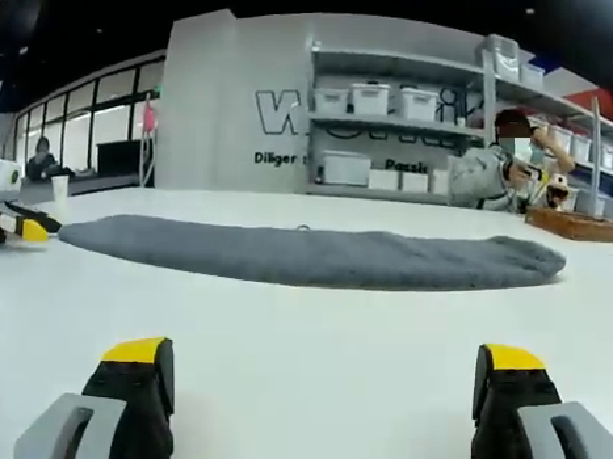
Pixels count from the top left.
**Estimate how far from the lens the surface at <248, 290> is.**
0.24 meters.

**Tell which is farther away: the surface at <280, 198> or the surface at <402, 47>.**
The surface at <402, 47>.

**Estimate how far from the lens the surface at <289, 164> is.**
2.68 meters.

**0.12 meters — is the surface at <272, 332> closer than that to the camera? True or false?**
False.

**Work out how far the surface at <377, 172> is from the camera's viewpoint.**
2.17 meters.

